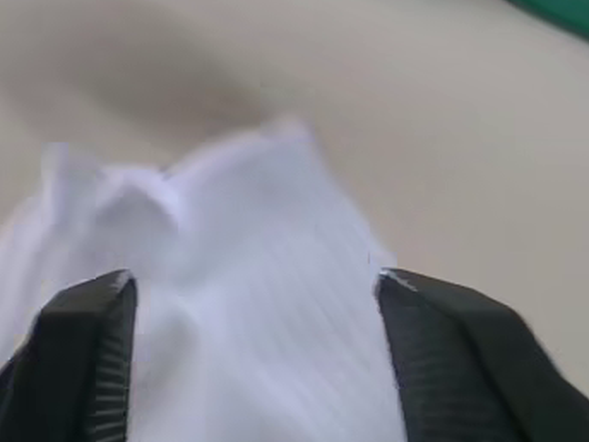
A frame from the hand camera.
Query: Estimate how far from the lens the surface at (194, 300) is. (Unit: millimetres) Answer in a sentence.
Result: Along the camera's viewing axis, the surface at (194, 300) is 164 millimetres out.
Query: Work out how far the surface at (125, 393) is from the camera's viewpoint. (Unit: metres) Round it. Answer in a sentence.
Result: From the lens, the surface at (125, 393) is about 0.08 metres away.
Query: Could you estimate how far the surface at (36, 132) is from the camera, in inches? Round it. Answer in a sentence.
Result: The surface at (36, 132) appears at a camera distance of 9 inches.
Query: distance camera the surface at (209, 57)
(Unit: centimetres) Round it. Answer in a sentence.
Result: In camera coordinates, the surface at (209, 57) has a depth of 24 centimetres.
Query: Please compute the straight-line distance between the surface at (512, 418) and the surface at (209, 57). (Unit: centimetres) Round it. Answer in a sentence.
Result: The segment joining the surface at (512, 418) and the surface at (209, 57) has a length of 20 centimetres.
